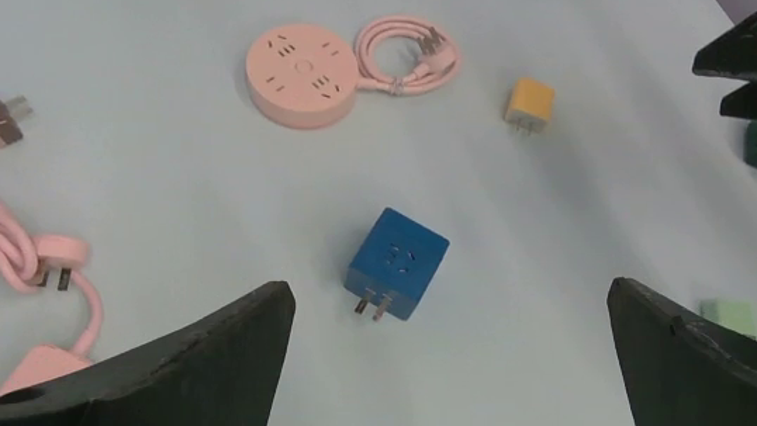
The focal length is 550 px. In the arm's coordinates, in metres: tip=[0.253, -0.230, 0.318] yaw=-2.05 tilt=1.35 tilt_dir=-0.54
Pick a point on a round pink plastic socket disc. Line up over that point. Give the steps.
Round pink plastic socket disc: pixel (299, 75)
Going straight down, the gripper lands at: (355, 424)
Gap right in the image ≈ -0.077 m
Gap up in the image ≈ 0.297 m
Image right, in the arm's axes = (cos(yaw), sin(yaw)) = (cos(-2.05), sin(-2.05)) = (-0.461, -0.887)
Image up, in the arm's axes = (-sin(yaw), cos(yaw)) = (0.887, -0.461)
Move = gap right × image right + gap up × image up = -0.077 × (-0.461, -0.887) + 0.297 × (0.887, -0.461) = (0.299, -0.069) m
New position = tip + move = (0.253, -0.230) + (0.299, -0.069) = (0.552, -0.299) m
Distance to move = √(0.299² + (-0.069)²) = 0.307 m
Lined up before the move (within 0.02 m)? 0.307 ≥ 0.02, so no
